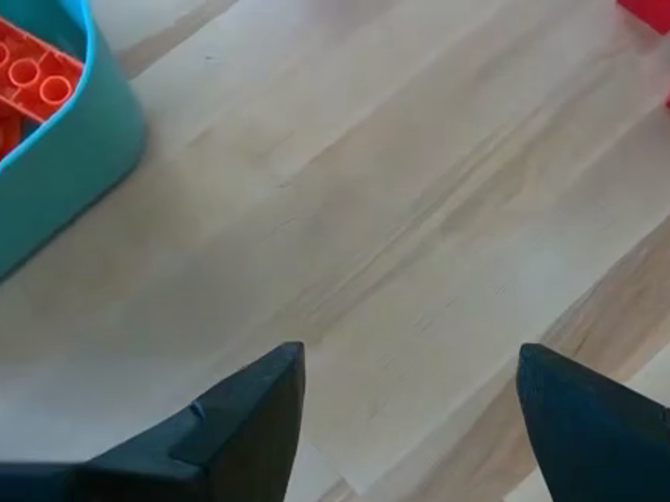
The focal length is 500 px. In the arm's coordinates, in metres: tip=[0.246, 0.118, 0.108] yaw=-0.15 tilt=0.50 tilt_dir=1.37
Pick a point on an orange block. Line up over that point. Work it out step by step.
Orange block: at (17, 66)
Where the gripper would land: (389, 362)
Offset right in the picture ≈ -0.167 m
Offset up in the picture ≈ 0.130 m
Picture right, in the arm's axes = (cos(yaw), sin(yaw)) = (cos(-0.15), sin(-0.15)) = (0.989, -0.149)
Picture up, in the arm's axes = (-sin(yaw), cos(yaw)) = (0.149, 0.989)
Move = offset right * picture right + offset up * picture up = -0.167 * (0.989, -0.149) + 0.130 * (0.149, 0.989) = (-0.146, 0.153) m
Target = tip + move = (0.246, 0.118) + (-0.146, 0.153) = (0.100, 0.271) m
Distance to move = sqrt((-0.146)^2 + 0.153^2) = 0.211 m
Already lined up (within 0.02 m)? 0.211 >= 0.02, so no
